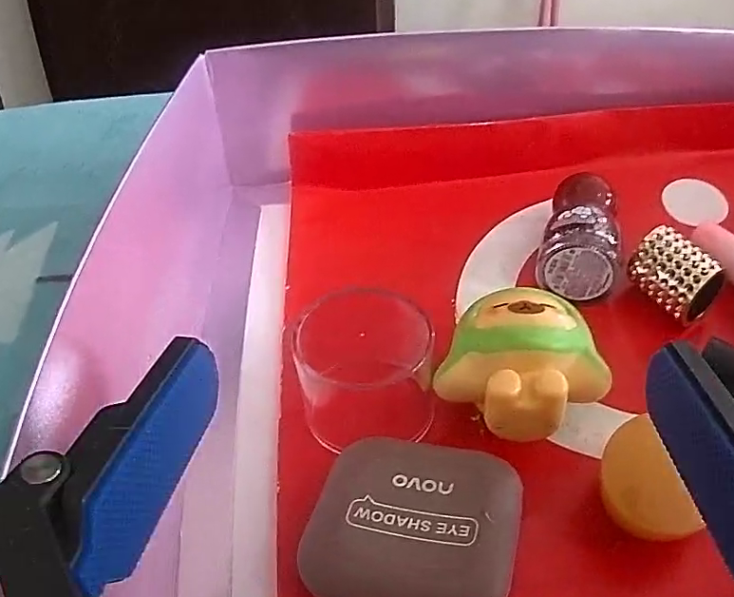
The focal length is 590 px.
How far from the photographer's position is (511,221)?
0.228m

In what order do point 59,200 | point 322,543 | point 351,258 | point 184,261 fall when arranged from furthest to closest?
1. point 59,200
2. point 351,258
3. point 184,261
4. point 322,543

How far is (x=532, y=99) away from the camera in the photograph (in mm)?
231

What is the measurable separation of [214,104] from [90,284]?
0.126 meters

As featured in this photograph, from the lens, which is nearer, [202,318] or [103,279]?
[103,279]

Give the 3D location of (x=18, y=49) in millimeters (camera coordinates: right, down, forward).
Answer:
(-842, -531, 1113)

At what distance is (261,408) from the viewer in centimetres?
17.8

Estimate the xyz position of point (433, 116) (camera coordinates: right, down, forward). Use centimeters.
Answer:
(2.7, -7.6, 23.5)

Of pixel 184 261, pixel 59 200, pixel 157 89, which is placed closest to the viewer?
pixel 184 261

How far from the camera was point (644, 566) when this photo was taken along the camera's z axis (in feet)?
0.423

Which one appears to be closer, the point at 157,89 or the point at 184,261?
the point at 184,261

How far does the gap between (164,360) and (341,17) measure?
0.849 meters

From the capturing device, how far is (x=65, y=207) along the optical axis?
0.852 ft

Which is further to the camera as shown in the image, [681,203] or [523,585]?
[681,203]

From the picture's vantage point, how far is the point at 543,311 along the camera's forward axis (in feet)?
0.498

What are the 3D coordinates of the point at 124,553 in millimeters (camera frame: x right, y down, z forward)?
(-36, 39, 76)

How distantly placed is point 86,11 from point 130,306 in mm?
1087

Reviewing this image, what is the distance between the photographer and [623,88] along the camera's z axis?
0.753 feet

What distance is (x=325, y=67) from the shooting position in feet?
0.726

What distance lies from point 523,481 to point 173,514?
0.095m

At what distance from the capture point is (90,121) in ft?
1.058

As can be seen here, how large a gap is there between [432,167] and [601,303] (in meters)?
0.094

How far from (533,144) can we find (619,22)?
1.090 meters
